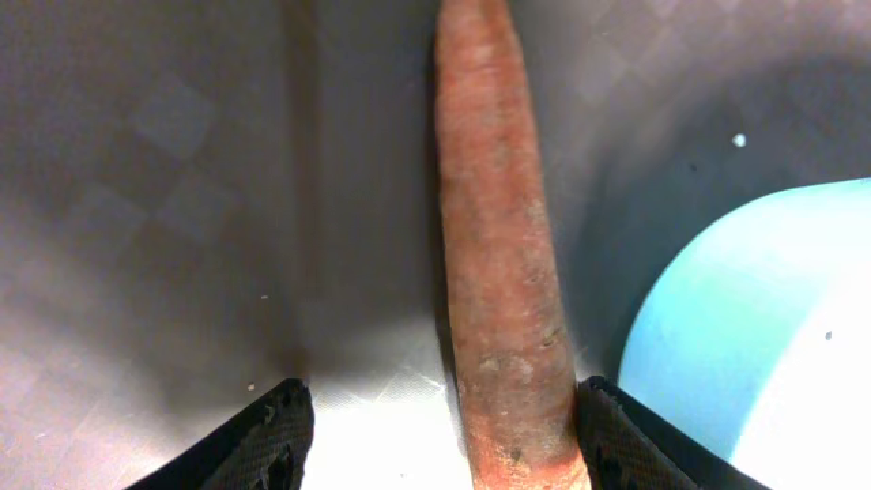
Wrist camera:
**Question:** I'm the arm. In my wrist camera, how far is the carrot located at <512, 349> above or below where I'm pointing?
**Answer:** up 0.014 meters

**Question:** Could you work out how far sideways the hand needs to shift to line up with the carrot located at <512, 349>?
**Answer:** right 0.016 meters

